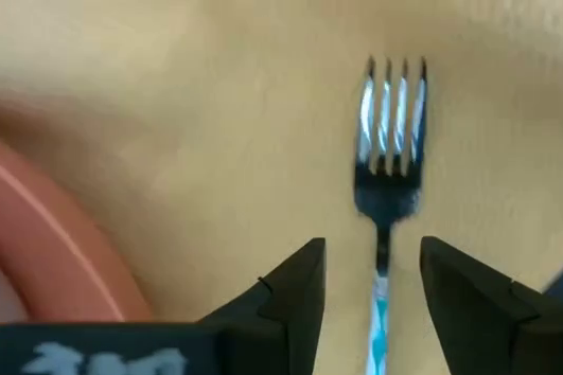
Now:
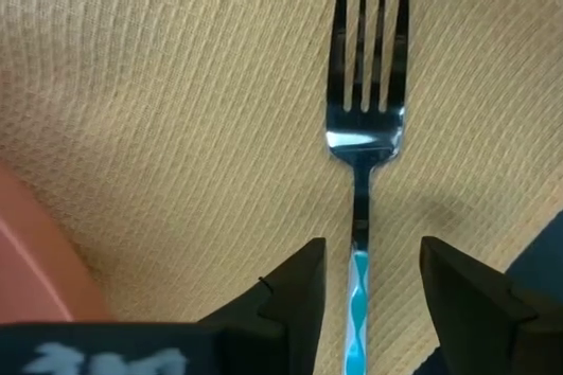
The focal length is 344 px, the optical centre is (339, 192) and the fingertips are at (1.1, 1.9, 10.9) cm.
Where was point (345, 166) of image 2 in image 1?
[370, 224]
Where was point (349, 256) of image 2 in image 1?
[373, 302]
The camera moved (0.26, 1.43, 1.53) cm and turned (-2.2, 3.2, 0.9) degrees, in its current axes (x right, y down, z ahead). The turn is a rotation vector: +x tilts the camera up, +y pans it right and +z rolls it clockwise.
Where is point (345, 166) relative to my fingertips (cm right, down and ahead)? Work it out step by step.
Same point in image 1: (370, 224)
Lens distortion: small
Corrected for the turn = (370, 224) rotated by (2.2, -3.2, -0.9) degrees = (351, 210)
Disparity in y = 210 - 166 = 44 px
Pixels from centre = 210 - 192 = 18 px
Depth = (focal length · move down - pixels from centre · move ahead) / disparity = (344 · 1.43 - 18 · 1.53) / 44 = (491.92 - 27.54) / 44 = 464.38 / 44 = 10.6 cm
Right of the camera = (x - centre x) · depth / focal length = (345 - 339) · 10.6 / 344 = 0.2 cm
Down from the camera = (y - centre y) · depth / focal length = (166 - 192) · 10.6 / 344 = -0.8 cm
Offset = (right, down, depth) - fingertips = (0.2, -0.8, 10.6) - (1.1, 1.9, 10.9) = (-0.9, -2.7, -0.3) cm
Would the fingertips close on that exact spot? no
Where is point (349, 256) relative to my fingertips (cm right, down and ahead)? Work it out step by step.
Same point in image 1: (373, 302)
Lens distortion: small
Corrected for the turn = (373, 302) rotated by (2.2, -3.2, -0.9) degrees = (355, 287)
Disparity in y = 287 - 256 = 31 px
Pixels from centre = 287 - 192 = 95 px
Depth = (focal length · move down - pixels from centre · move ahead) / disparity = (344 · 1.43 - 95 · 1.53) / 31 = (491.92 - 145.35) / 31 = 346.57 / 31 = 11.2 cm
Right of the camera = (x - centre x) · depth / focal length = (349 - 339) · 11.2 / 344 = 0.3 cm
Down from the camera = (y - centre y) · depth / focal length = (256 - 192) · 11.2 / 344 = 2.1 cm
Offset = (right, down, depth) - fingertips = (0.3, 2.1, 11.2) - (1.1, 1.9, 10.9) = (-0.8, 0.2, 0.3) cm
Would the fingertips close on that exact spot? yes
